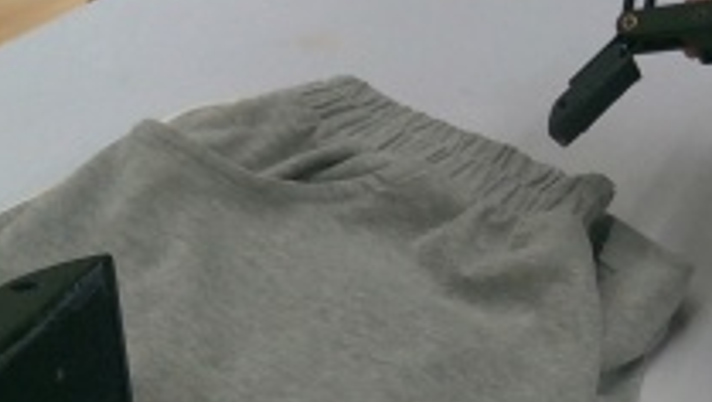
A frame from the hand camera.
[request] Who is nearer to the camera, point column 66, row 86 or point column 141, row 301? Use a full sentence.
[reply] Comparing point column 66, row 86 with point column 141, row 301, the nearer to the camera is point column 141, row 301.
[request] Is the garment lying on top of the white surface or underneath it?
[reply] on top of it
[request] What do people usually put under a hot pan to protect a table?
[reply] a trivet
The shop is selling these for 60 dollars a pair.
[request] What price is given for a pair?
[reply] 60 dollars
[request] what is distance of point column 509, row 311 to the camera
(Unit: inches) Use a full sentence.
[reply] The distance from the camera to point column 509, row 311 is 9.9 inches.
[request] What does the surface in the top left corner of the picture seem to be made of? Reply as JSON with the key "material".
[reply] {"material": "wood"}
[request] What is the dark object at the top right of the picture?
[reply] a gripper finger
